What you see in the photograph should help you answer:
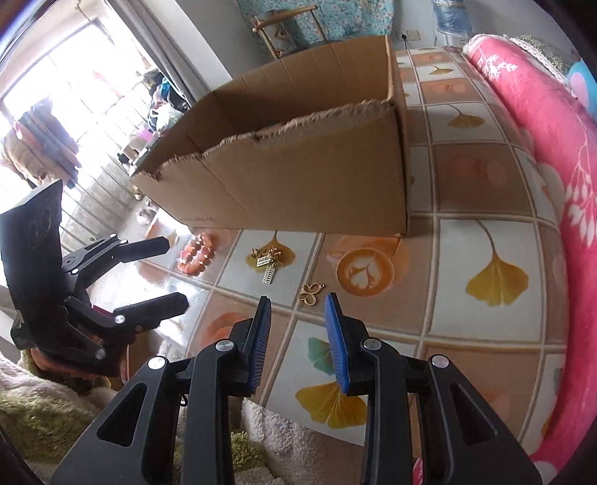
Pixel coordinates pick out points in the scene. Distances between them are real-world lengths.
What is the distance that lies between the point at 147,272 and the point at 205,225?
0.439 feet

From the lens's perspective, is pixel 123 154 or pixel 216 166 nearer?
pixel 216 166

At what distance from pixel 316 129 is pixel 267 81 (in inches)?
10.43

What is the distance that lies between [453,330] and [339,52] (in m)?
0.319

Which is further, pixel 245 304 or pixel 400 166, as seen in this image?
pixel 245 304

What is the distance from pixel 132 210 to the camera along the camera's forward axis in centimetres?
193.3

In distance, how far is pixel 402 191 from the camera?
124 mm

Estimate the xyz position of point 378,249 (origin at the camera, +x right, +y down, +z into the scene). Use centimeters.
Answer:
(6.6, 0.2, 17.3)

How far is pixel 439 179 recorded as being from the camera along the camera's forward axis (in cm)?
17.5

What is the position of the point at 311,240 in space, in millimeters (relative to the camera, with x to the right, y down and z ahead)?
(14, -6, 205)

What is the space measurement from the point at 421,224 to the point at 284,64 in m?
0.279

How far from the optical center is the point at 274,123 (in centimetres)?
35.1

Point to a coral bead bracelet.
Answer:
(195,253)

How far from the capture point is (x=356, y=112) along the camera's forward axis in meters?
0.090

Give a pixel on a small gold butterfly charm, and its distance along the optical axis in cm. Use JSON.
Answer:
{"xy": [310, 293], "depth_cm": 17.8}

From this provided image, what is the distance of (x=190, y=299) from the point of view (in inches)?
9.12

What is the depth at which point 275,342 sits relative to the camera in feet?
0.554

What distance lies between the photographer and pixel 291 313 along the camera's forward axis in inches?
6.95

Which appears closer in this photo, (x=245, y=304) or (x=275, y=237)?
(x=245, y=304)
